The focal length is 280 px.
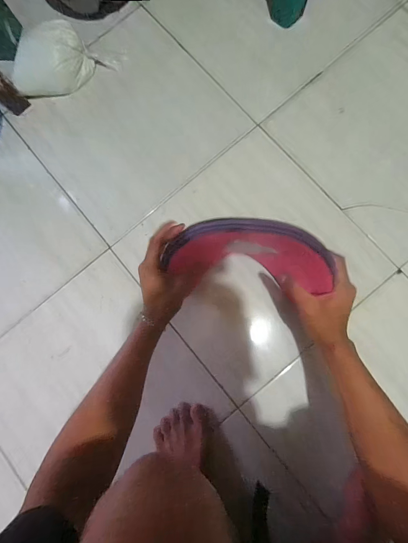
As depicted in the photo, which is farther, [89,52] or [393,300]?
[89,52]

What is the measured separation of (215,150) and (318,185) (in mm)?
218

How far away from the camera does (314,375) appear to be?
1.684ft

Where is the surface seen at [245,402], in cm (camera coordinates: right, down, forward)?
(7.7, 24.4, 52.0)

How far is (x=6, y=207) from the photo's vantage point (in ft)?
1.958

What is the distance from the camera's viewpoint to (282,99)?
58.0cm

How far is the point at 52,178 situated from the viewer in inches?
23.54

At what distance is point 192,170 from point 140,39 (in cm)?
33.7

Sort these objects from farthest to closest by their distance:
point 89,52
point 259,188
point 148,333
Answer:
1. point 89,52
2. point 259,188
3. point 148,333

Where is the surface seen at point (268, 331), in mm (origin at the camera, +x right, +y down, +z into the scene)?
(124, 116, 540)

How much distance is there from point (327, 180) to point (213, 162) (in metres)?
0.233

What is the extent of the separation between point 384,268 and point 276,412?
33.5 centimetres

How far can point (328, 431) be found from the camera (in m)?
0.491

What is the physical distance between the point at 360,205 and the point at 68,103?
65.5 centimetres

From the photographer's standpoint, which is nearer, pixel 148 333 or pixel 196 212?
pixel 148 333

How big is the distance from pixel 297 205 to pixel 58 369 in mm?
575

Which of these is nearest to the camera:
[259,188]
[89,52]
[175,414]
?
[175,414]

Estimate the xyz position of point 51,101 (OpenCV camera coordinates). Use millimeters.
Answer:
(-340, -380, 623)

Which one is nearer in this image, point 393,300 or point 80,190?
point 393,300

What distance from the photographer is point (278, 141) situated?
0.575 m

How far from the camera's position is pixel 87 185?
0.588 m

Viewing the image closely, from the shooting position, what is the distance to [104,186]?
58.8 centimetres

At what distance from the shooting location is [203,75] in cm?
59.6
